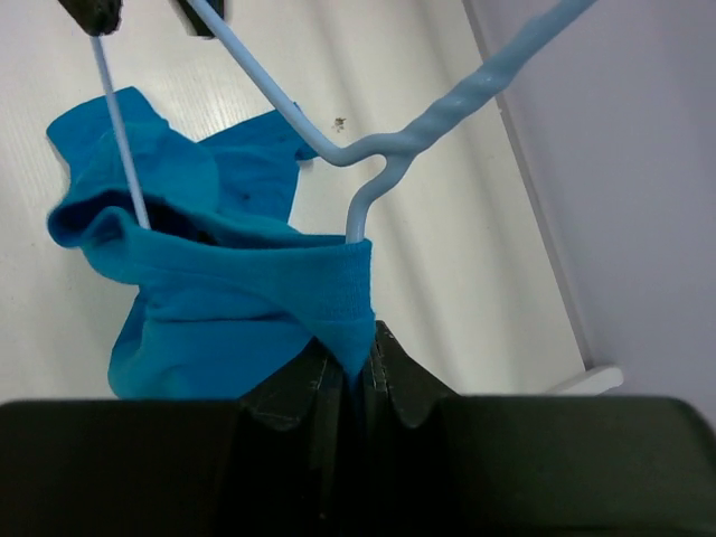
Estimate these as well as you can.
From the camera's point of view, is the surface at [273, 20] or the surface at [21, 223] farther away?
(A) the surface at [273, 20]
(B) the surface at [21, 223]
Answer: (A)
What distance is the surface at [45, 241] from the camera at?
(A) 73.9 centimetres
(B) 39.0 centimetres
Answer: (B)
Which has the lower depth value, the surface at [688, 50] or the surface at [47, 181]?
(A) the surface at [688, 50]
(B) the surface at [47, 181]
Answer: (B)
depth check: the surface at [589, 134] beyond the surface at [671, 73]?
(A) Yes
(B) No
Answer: (A)
